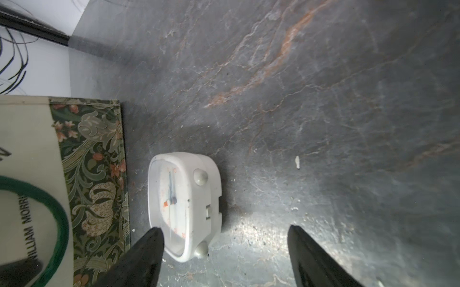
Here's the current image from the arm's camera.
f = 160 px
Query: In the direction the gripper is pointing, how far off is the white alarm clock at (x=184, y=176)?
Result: I'd say 0.044m.
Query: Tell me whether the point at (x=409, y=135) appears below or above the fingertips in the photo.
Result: The point at (x=409, y=135) appears above the fingertips in the photo.
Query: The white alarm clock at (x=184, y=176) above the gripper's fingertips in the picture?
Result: Yes.
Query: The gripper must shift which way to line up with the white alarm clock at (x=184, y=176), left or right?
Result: It's left for the white alarm clock at (x=184, y=176).
